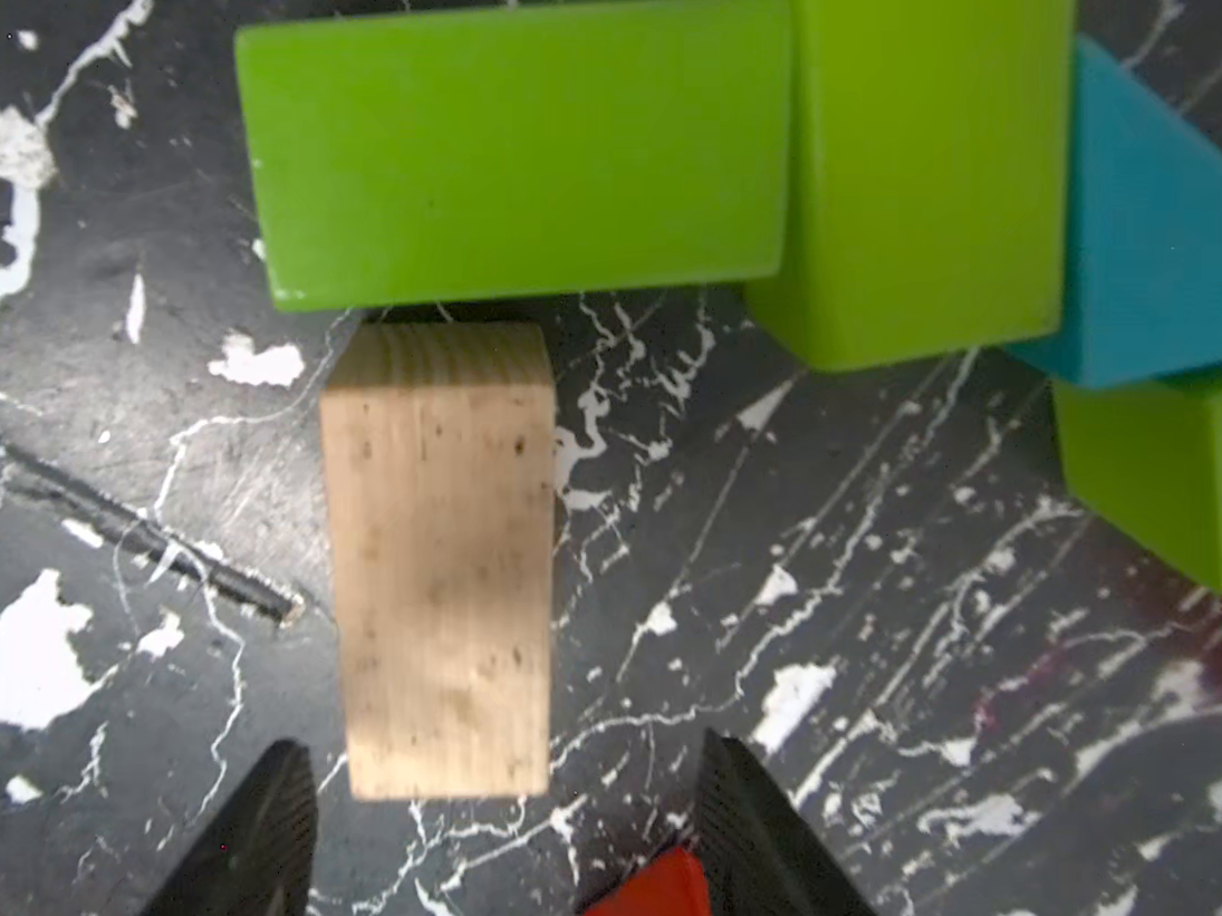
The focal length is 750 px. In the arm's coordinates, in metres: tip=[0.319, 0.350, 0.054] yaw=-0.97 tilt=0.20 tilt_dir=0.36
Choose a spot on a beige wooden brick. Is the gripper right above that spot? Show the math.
Beige wooden brick: pixel (436, 555)
Where the gripper would land: (515, 707)
Gap right in the picture ≈ -0.011 m
Gap up in the picture ≈ 0.023 m
Picture right, in the arm's axes = (cos(yaw), sin(yaw)) = (cos(-0.97), sin(-0.97)) = (0.565, -0.825)
Picture up, in the arm's axes = (-sin(yaw), cos(yaw)) = (0.825, 0.565)
Move = gap right × picture right + gap up × picture up = -0.011 × (0.565, -0.825) + 0.023 × (0.825, 0.565) = (0.013, 0.022) m
Goal = tip + move = (0.319, 0.350) + (0.013, 0.022) = (0.332, 0.372) m
Distance to move = √(0.013² + 0.022²) = 0.026 m
Lined up (within 0.02 m)? 0.026 ≥ 0.02, so no
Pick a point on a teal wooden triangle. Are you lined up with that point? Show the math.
Teal wooden triangle: pixel (1174, 241)
Where the gripper would land: (515, 707)
Gap right in the picture ≈ 0.078 m
Gap up in the picture ≈ 0.063 m
Picture right, in the arm's axes = (cos(yaw), sin(yaw)) = (cos(-0.97), sin(-0.97)) = (0.565, -0.825)
Picture up, in the arm's axes = (-sin(yaw), cos(yaw)) = (0.825, 0.565)
Move = gap right × picture right + gap up × picture up = 0.078 × (0.565, -0.825) + 0.063 × (0.825, 0.565) = (0.096, -0.029) m
Goal = tip + move = (0.319, 0.350) + (0.096, -0.029) = (0.415, 0.321) m
Distance to move = √(0.096² + (-0.029)²) = 0.100 m
Lined up (within 0.02 m)? 0.100 ≥ 0.02, so no
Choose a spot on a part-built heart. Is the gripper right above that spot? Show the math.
Part-built heart: pixel (920, 22)
Where the gripper would land: (515, 707)
Gap right in the picture ≈ 0.044 m
Gap up in the picture ≈ 0.085 m
Picture right, in the arm's axes = (cos(yaw), sin(yaw)) = (cos(-0.97), sin(-0.97)) = (0.565, -0.825)
Picture up, in the arm's axes = (-sin(yaw), cos(yaw)) = (0.825, 0.565)
Move = gap right × picture right + gap up × picture up = 0.044 × (0.565, -0.825) + 0.085 × (0.825, 0.565) = (0.095, 0.012) m
Goal = tip + move = (0.319, 0.350) + (0.095, 0.012) = (0.414, 0.362) m
Distance to move = √(0.095² + 0.012²) = 0.096 m
Lined up (within 0.02 m)? 0.096 ≥ 0.02, so no
